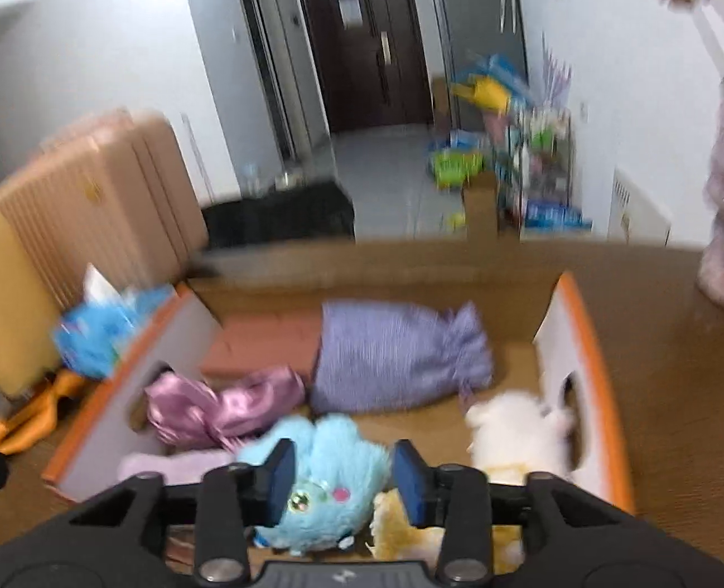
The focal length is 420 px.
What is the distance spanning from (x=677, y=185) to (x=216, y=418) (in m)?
1.061

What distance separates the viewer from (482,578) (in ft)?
0.157

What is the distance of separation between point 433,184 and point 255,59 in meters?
1.770

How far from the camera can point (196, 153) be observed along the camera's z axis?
2593 mm

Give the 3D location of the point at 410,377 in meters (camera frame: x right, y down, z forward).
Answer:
(0.034, 0.058, 0.285)

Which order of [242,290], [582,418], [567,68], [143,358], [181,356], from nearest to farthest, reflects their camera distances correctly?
[582,418], [143,358], [181,356], [242,290], [567,68]

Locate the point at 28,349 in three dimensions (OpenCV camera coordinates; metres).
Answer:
(-0.410, 0.052, 0.388)

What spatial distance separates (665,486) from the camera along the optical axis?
0.649ft

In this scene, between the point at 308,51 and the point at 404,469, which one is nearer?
the point at 404,469

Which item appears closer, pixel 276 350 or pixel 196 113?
pixel 276 350

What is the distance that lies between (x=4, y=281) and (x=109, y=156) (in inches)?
7.69

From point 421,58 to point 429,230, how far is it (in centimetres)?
275.2

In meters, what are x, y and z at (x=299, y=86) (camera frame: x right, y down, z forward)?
(-0.603, -2.123, 3.796)

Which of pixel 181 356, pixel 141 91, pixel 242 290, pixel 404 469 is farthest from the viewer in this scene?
pixel 141 91

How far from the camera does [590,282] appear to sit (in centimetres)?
39.1

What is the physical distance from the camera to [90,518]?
0.193 feet

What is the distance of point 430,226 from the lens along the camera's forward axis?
225.6 cm

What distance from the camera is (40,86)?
2.301 m

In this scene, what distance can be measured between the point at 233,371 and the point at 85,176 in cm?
30.0

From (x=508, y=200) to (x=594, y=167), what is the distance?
658 millimetres

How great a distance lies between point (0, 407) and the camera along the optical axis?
0.377m

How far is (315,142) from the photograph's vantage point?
4.255 meters

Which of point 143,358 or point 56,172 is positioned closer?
point 143,358
